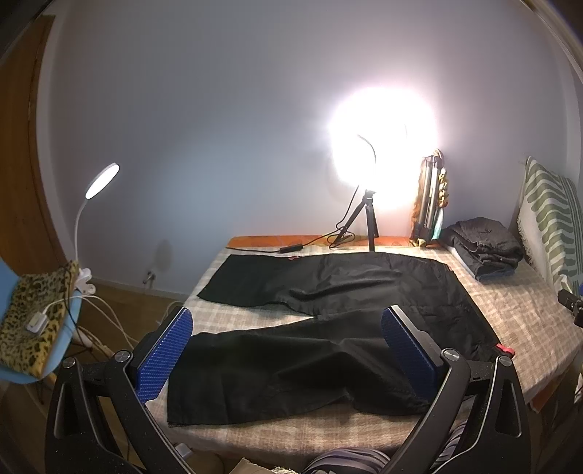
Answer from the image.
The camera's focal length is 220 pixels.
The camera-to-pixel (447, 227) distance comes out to 25.9 in.
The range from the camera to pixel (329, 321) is 15.5 in.
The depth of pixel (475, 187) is 23.4 in.
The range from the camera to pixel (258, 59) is 20.3 in.
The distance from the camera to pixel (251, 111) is 23.7 in.
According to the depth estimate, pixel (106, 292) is 41.3 in from the camera.
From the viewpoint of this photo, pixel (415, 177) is 24.5 in away.
